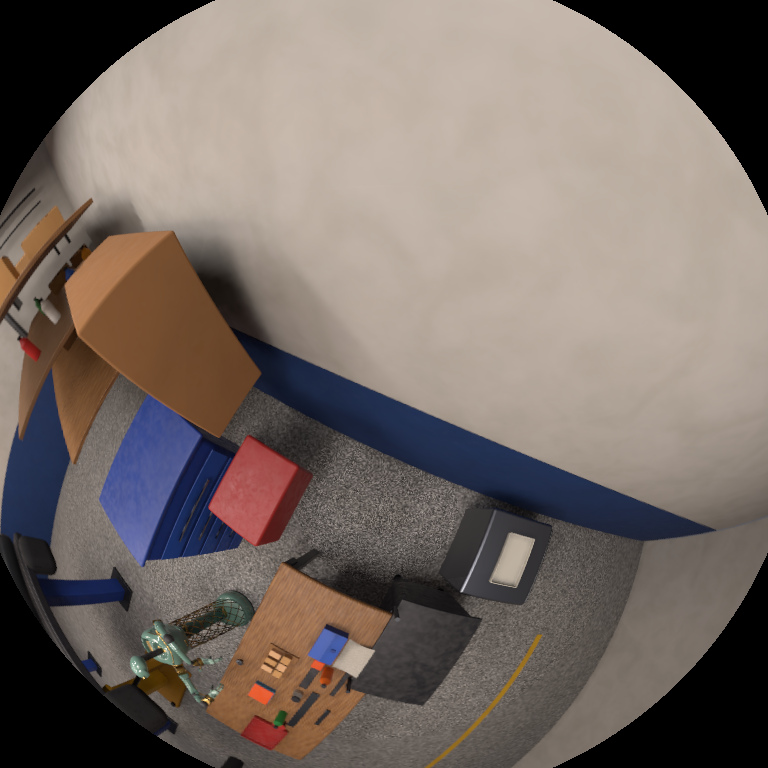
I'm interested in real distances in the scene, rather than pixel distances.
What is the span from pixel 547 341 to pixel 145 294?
1075 millimetres

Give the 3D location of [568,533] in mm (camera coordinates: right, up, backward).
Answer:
(2109, -1709, -1986)

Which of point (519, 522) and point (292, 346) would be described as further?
point (519, 522)

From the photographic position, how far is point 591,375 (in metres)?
0.54

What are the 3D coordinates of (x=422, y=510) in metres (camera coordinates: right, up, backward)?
(0.368, -1.211, -2.195)

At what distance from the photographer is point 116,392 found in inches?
102.62

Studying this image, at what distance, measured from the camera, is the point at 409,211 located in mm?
439

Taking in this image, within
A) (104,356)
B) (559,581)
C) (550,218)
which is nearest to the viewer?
(550,218)

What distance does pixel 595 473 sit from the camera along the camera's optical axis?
3.108 feet

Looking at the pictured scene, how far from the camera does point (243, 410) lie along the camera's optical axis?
260.8 centimetres

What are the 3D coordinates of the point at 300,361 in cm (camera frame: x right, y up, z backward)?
(-47.5, 12.8, -138.1)

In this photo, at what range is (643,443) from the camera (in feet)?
1.96

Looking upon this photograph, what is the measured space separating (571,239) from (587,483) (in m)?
1.42

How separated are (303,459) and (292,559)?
1124mm

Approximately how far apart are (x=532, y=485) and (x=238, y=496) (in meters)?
1.83

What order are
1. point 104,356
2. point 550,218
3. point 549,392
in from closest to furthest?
point 550,218 → point 104,356 → point 549,392

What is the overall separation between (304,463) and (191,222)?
224.4cm

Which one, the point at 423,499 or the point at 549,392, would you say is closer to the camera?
the point at 549,392

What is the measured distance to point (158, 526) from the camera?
2.741ft

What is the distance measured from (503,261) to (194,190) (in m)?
1.03

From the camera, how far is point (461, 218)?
0.41 metres

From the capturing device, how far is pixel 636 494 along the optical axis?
2.954 feet

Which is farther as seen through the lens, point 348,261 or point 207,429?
point 207,429
